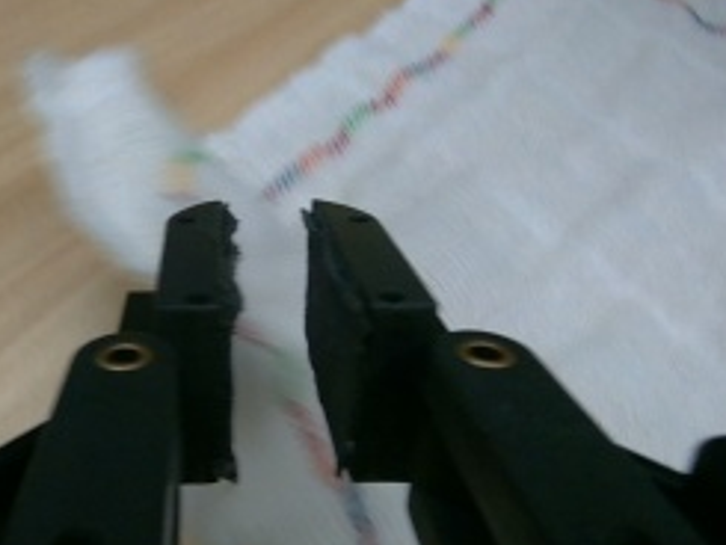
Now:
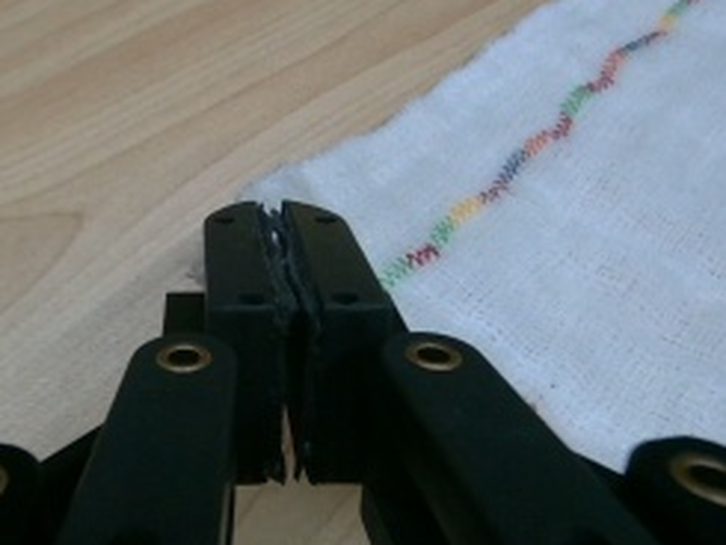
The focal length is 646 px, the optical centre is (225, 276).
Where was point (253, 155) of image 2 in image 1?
[70, 310]
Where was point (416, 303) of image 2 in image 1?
hidden
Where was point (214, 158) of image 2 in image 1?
[35, 317]
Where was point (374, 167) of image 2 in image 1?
hidden
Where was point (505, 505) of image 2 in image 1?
on the gripper
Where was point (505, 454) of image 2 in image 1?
on the gripper
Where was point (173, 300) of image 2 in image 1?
on the gripper
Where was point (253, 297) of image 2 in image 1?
on the gripper
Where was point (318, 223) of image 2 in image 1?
on the gripper
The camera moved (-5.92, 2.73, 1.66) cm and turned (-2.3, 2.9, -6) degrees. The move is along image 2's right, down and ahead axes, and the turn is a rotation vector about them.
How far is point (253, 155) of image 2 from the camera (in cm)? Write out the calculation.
Same point in image 1: (70, 310)
Lens distortion: small
With the camera's turn undone = (70, 310) rotated by (2.3, -2.9, 6) degrees = (34, 266)
Disparity in x = 34 - 253 = -219 px
Pixels from centre = 34 - 225 = -191 px
Depth = (focal length × move right - pixels from centre × move ahead) / disparity = (646 × (-5.92) - (-191) × 1.66) / (-219) = (-3824.32 - (-317.06)) / (-219) = -3507.26 / (-219) = 16.0 cm
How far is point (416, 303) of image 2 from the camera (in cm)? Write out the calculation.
Same point in image 1: hidden, so can't triangulate
Depth ≈ 14.2 cm
